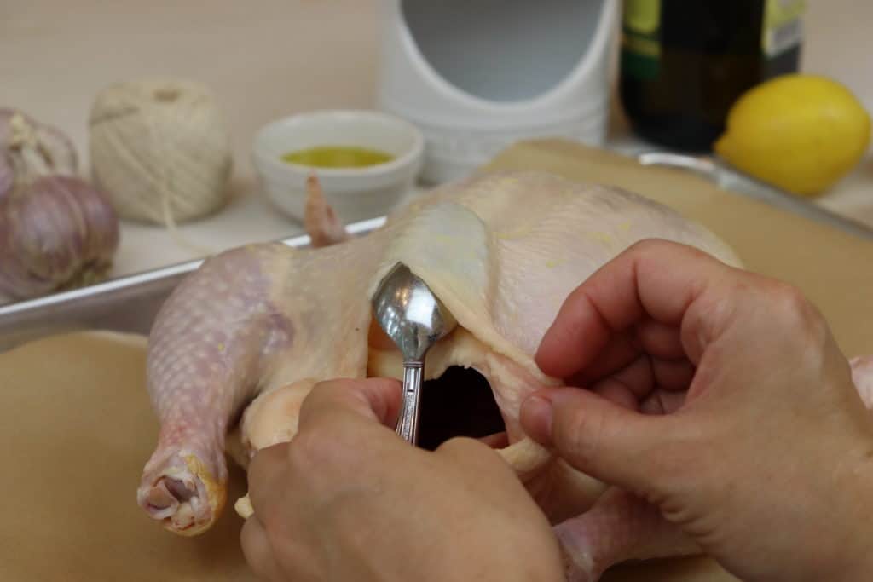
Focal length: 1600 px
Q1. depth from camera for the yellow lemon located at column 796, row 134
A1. 86.3 centimetres

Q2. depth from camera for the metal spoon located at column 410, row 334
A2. 57.9 centimetres

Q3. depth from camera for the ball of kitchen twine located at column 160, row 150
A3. 83.1 centimetres

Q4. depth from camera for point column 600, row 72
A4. 92.9 centimetres

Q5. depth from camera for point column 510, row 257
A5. 61.4 centimetres

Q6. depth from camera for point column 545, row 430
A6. 55.9 centimetres

